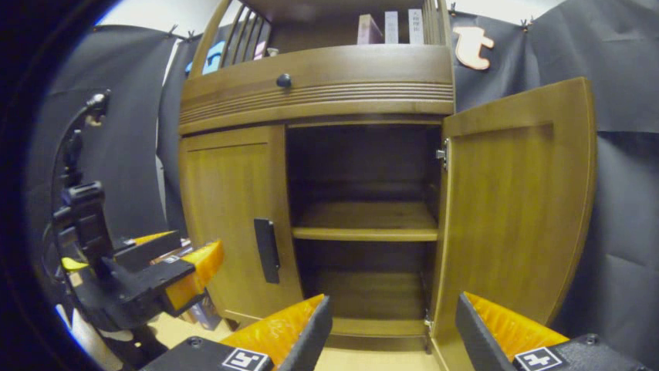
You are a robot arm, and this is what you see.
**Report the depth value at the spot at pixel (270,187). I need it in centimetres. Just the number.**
45.0

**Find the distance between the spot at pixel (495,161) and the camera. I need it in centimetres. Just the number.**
20.3

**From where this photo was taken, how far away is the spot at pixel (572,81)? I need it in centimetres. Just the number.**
8.3

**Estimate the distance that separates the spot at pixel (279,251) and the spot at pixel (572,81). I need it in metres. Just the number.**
0.511

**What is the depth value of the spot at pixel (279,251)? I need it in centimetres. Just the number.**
46.8

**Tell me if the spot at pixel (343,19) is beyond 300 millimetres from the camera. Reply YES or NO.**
YES

